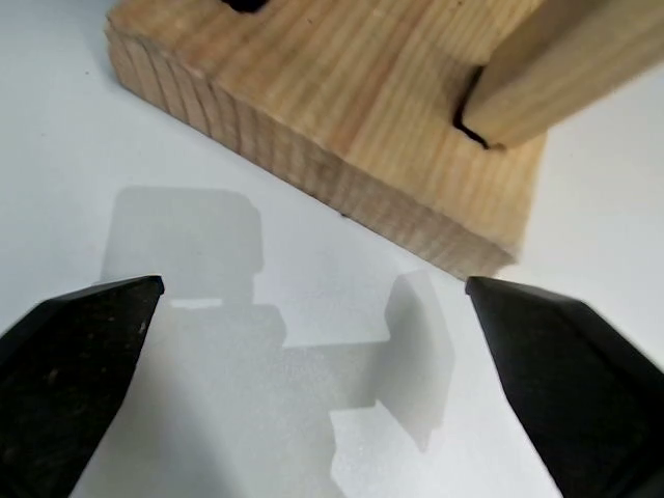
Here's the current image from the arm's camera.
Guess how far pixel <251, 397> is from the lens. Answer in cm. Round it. 10
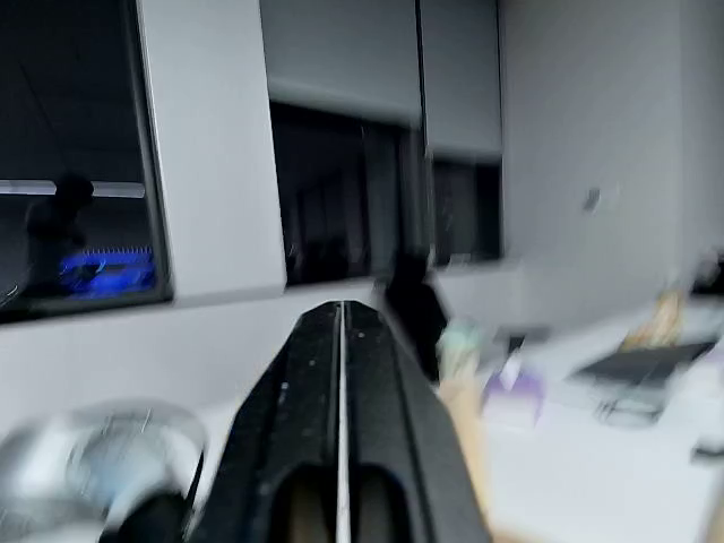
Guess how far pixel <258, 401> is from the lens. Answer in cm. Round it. 6
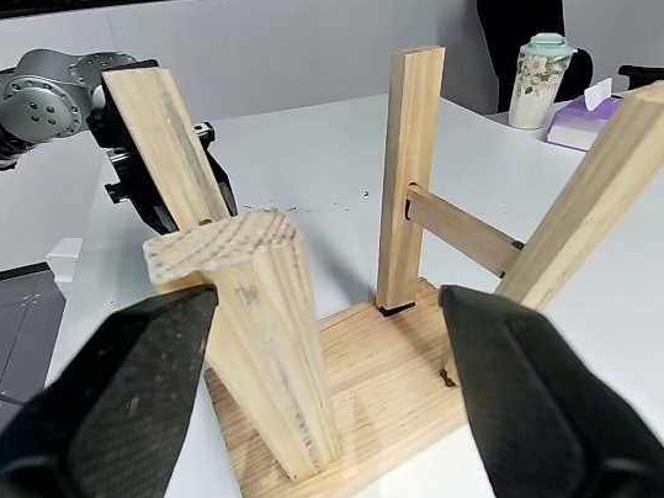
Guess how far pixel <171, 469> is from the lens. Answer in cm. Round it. 7
